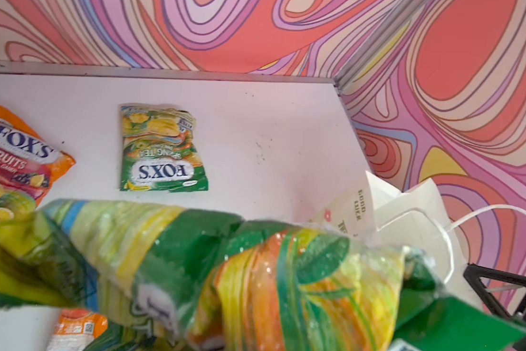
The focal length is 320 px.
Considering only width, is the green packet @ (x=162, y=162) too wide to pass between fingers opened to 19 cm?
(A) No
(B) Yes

(A)

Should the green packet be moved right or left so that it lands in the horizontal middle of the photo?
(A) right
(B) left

(A)

